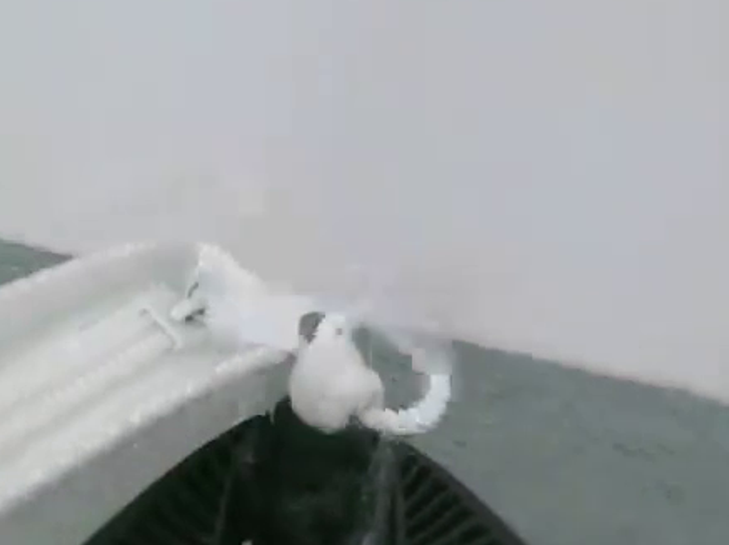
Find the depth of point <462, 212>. 37.9 cm
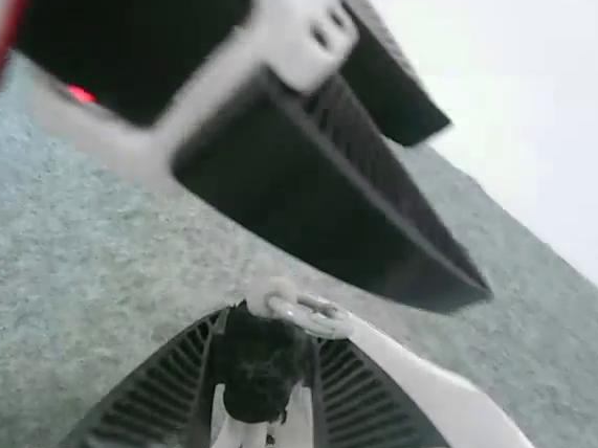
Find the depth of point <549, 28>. 45.2 cm
